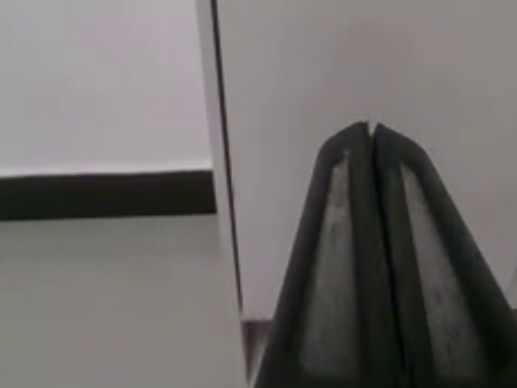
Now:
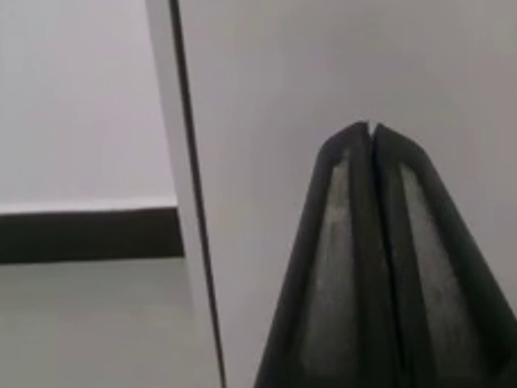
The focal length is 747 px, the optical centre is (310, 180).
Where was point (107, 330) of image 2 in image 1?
[143, 270]
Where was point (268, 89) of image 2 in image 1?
[282, 57]
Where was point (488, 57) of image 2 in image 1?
[429, 36]
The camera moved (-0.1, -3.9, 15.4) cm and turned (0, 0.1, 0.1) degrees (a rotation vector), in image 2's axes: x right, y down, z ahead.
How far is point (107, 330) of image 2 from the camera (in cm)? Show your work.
Same point in image 1: (143, 270)
Lens distortion: small
Corrected for the turn = (143, 270) rotated by (0, -0.1, -0.1) degrees = (142, 270)
Parallax in y = 270 - 330 = -60 px
Pixels from centre = 270 - 180 = 90 px
Depth = (focal length * move down - pixels from centre * move ahead) / parallax = (747 * (-3.9) - 90 * 15.4) / (-60) = (-2913.3 - 1386) / (-60) = -4299.3 / (-60) = 71.7 cm
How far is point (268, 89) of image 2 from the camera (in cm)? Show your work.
Same point in image 1: (282, 57)
Lens distortion: small
Corrected for the turn = (282, 57) rotated by (0, -0.1, -0.1) degrees = (280, 57)
Parallax in y = 57 - 89 = -32 px
Pixels from centre = 57 - 180 = -123 px
Depth = (focal length * move down - pixels from centre * move ahead) / parallax = (747 * (-3.9) - (-123) * 15.4) / (-32) = (-2913.3 - (-1894.2)) / (-32) = -1019.1 / (-32) = 31.8 cm
